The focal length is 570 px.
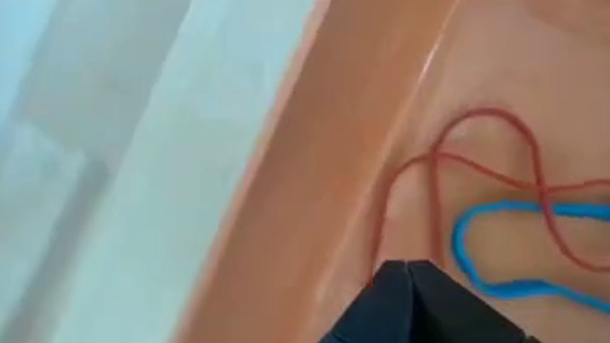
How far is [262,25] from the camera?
0.645 feet

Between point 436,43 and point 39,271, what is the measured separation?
0.540 feet

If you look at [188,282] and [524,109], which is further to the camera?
[188,282]

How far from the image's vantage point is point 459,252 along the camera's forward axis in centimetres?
18.2

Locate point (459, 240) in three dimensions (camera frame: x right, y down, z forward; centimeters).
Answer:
(5.0, 2.2, 18.1)

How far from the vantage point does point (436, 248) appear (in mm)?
183

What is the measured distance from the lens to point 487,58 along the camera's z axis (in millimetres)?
179

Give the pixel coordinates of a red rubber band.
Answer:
(507, 182)

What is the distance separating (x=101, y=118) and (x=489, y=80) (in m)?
0.136

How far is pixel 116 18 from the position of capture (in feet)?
0.683

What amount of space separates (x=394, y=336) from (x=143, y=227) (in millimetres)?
151

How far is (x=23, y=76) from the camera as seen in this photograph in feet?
0.709

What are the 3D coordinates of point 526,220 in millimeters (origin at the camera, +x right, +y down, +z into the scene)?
(71, 16, 177)

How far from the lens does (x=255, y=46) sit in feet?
0.647

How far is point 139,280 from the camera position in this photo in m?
0.207

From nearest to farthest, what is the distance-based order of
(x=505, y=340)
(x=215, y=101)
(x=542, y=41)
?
(x=505, y=340), (x=542, y=41), (x=215, y=101)

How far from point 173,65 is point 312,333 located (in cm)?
10.5

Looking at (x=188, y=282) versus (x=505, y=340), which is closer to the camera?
(x=505, y=340)
